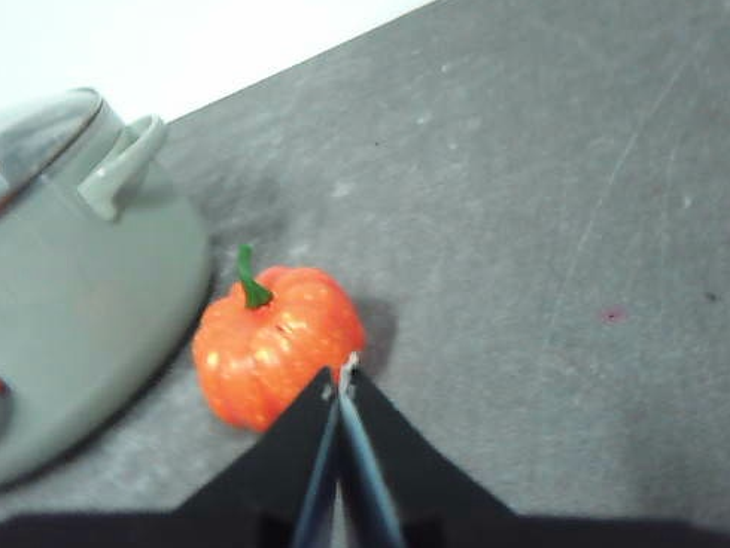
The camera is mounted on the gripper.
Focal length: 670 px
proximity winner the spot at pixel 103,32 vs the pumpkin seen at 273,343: pumpkin seen at 273,343
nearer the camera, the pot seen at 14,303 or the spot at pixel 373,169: pot seen at 14,303
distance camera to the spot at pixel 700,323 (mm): 262
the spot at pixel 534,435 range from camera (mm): 258
